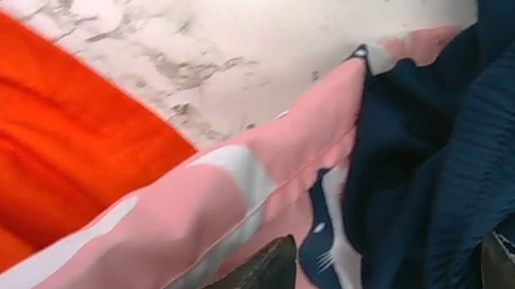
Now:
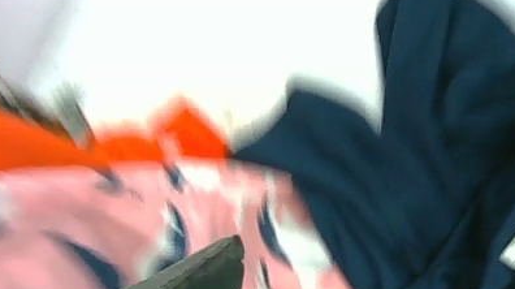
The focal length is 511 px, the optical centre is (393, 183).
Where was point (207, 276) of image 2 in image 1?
on the gripper
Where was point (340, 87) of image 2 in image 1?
out of view
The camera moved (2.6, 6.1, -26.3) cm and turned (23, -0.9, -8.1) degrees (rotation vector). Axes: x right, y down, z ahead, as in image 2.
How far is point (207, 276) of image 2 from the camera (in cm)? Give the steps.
Same point in image 1: it moves with the camera, so can't triangulate
Depth by eye ≈ 12.1 cm
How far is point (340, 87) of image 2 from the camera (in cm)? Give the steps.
Same point in image 1: out of view, so can't triangulate
Depth by eye ≈ 50.0 cm
